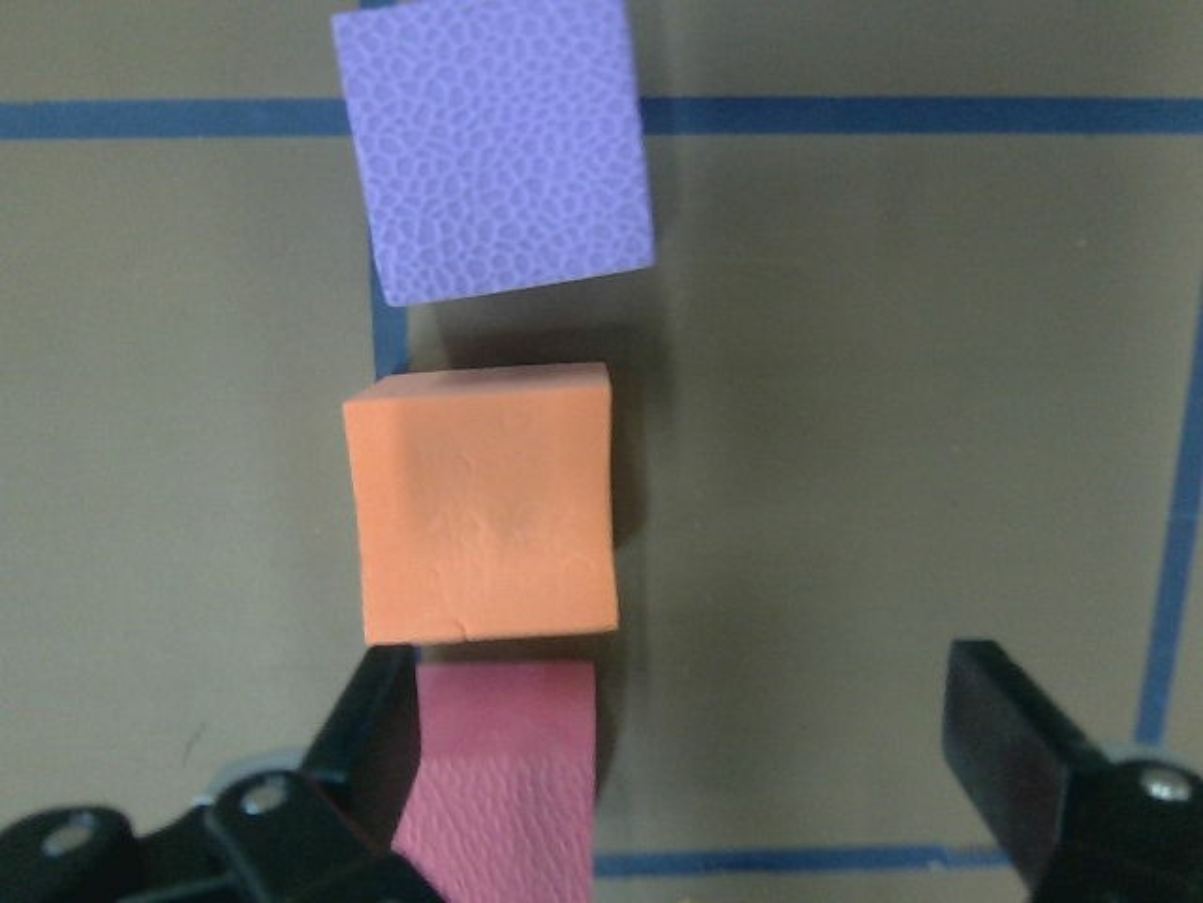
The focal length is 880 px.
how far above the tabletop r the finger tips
Around 10.7 cm
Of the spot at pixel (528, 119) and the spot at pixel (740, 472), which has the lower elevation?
The spot at pixel (740, 472)
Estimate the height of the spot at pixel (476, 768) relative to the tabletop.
Around 5.6 cm
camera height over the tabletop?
Around 25.3 cm
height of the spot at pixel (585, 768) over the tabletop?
Around 5.5 cm
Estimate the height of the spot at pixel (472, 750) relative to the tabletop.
Around 5.2 cm
